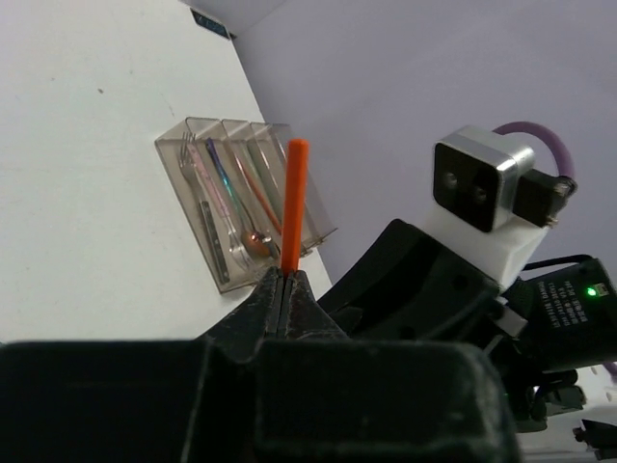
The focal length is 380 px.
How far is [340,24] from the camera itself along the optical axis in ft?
2.489

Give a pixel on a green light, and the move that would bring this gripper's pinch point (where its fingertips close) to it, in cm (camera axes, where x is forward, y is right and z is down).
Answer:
[590, 290], offset (5.2, 16.1, 1.3)

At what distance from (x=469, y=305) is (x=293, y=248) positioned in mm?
85

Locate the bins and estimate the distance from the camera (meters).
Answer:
[172, 155], 0.514 meters

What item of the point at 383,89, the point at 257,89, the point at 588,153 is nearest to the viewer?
the point at 588,153

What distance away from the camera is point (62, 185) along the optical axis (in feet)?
1.206

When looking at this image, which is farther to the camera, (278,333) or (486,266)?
(486,266)

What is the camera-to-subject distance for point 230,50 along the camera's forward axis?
76.9 centimetres

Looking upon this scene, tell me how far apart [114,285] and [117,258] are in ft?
0.098

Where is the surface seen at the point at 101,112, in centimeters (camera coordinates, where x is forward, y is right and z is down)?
(43.9, -23.3, -14.4)

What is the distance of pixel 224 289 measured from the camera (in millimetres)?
509

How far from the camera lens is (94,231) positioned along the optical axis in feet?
1.250

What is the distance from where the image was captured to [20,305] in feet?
0.995

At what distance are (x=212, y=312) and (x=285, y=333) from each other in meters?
0.421

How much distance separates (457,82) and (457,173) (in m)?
0.604

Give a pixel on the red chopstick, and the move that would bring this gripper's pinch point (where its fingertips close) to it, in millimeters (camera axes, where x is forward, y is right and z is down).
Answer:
(294,203), offset (-15, 3, -28)

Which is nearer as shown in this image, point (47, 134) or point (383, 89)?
point (47, 134)

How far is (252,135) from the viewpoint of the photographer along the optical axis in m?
0.690

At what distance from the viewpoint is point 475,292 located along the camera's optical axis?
0.168 m

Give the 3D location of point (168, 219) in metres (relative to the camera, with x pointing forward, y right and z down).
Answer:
(0.470, -0.166, -0.020)
